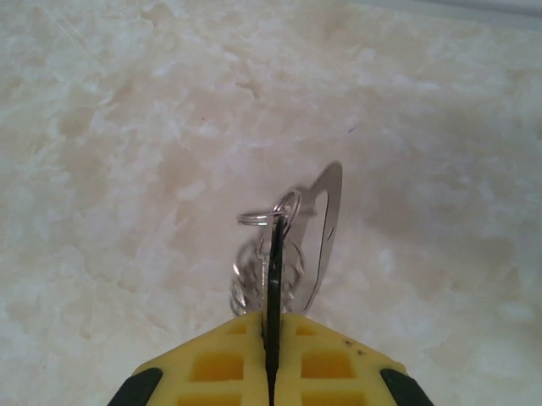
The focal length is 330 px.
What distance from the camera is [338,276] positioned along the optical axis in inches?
8.97

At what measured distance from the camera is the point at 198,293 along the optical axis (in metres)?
0.244

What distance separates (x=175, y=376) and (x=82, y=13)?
0.453 meters

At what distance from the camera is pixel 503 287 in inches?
8.08

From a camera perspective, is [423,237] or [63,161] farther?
[63,161]

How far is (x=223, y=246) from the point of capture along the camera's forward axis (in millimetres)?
252

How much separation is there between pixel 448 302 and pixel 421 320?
0.021 metres

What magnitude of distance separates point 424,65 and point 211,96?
18.2cm

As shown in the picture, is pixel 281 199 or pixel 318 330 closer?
pixel 318 330

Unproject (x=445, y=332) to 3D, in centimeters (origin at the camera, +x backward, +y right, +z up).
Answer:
(-20.4, 10.8, -7.8)

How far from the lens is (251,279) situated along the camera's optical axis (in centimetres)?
23.9

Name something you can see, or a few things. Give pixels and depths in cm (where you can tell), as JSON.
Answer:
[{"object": "small wire ring", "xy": [269, 216]}, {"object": "key", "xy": [277, 255], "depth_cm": 6.2}]

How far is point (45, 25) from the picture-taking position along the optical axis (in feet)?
1.266

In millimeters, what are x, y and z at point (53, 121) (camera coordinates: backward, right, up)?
(-332, -219, 86)

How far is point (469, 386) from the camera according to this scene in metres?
0.192

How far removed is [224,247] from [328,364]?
0.186 m

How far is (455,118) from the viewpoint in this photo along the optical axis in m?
0.247
